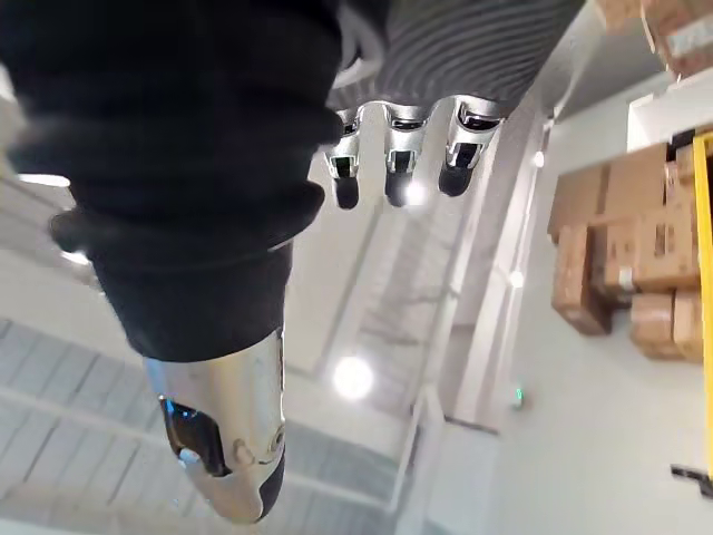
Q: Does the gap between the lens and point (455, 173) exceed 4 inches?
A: yes
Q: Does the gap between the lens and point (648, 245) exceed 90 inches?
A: no
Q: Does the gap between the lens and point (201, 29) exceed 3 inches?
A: no
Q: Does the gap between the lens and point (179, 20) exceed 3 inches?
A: no
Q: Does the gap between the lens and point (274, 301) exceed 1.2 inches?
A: yes
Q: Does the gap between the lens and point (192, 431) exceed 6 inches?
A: no
